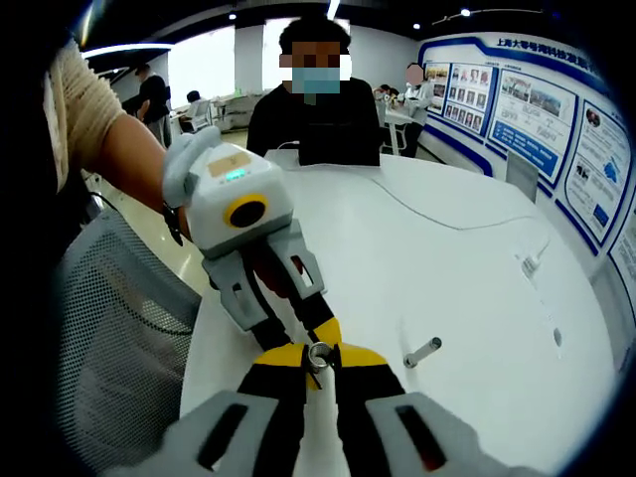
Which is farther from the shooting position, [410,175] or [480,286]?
[410,175]

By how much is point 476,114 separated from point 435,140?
1225 mm

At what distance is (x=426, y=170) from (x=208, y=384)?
0.729m

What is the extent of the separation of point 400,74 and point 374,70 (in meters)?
0.608

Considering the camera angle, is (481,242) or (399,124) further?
(399,124)

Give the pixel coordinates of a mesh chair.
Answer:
[119,327]

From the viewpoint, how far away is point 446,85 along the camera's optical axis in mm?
2324

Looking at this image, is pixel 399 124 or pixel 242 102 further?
pixel 242 102

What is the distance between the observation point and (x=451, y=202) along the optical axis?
44.4 centimetres

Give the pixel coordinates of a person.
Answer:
(318, 109)

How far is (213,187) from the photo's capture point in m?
0.099

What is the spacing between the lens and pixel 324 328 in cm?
15.3

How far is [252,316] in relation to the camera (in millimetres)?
140

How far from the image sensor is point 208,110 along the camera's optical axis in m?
2.894

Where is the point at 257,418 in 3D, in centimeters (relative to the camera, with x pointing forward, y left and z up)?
(4.3, 1.9, -5.1)

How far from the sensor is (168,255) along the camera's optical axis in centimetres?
133.3

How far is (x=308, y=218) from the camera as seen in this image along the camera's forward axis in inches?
14.07

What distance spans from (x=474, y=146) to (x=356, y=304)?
3196 mm

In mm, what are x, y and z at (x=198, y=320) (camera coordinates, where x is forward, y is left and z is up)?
(205, 147, -90)
